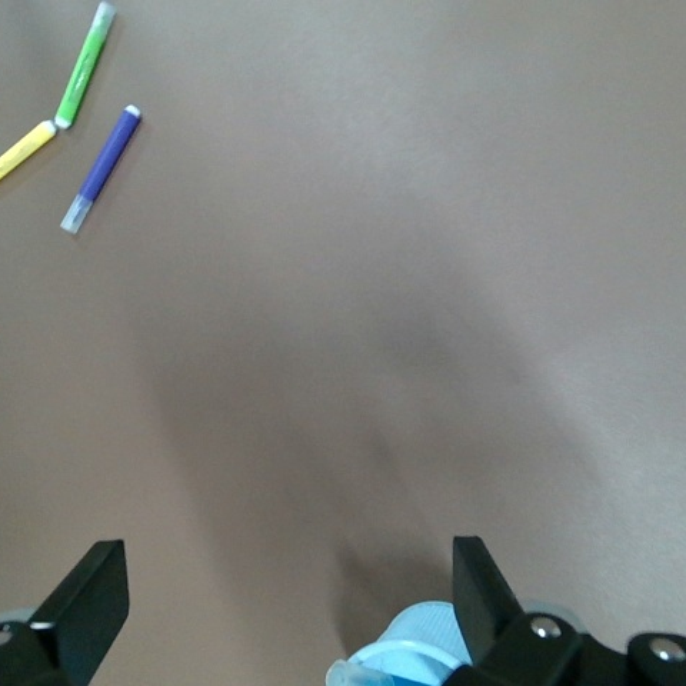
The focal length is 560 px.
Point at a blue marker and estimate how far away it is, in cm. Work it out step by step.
Position in the image: (109, 156)
Endpoints: (67, 231), (136, 107)
Span in pixels = √((136 - 67)² + (231 - 107)²) = 142 px
Actual span ≈ 13.3 cm
Distance = focal length · actual span / span in pixels = 560 · 13.3 / 142 = 52.5 cm
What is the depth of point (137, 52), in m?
0.539
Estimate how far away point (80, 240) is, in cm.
52.3
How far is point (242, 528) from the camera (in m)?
0.411
